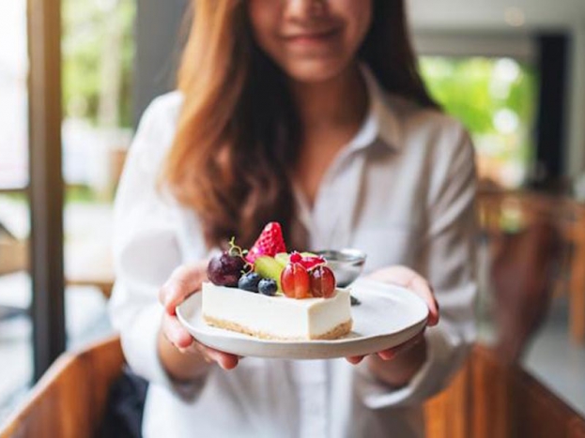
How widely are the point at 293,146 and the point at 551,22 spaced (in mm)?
6585

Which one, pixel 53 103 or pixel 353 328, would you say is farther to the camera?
pixel 53 103

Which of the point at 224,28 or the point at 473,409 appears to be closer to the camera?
the point at 224,28

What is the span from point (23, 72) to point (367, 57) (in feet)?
2.15

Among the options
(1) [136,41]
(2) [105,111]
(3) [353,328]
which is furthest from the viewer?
(2) [105,111]

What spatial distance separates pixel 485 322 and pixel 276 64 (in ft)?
9.78

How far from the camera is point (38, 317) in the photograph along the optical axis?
1.26 m

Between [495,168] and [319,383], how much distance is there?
614 cm

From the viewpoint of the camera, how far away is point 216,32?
71 cm

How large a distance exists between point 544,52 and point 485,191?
3487 millimetres

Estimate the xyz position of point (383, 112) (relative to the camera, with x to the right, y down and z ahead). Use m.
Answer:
(0.11, -0.13, 0.80)

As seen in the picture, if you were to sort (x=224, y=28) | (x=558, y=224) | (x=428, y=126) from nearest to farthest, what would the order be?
(x=224, y=28)
(x=428, y=126)
(x=558, y=224)

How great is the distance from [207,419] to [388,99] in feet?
1.41

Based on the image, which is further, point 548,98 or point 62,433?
point 548,98

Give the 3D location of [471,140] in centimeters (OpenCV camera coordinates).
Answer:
(22, -10, 83)

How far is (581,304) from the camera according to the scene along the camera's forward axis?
134 inches

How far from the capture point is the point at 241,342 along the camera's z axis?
437 millimetres

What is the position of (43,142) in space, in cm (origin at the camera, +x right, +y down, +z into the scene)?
(-44, -14, 120)

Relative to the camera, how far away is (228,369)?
481 mm

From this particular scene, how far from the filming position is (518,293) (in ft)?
4.70

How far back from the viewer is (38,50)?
116 centimetres

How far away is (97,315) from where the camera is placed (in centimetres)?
149

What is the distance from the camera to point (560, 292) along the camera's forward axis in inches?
154
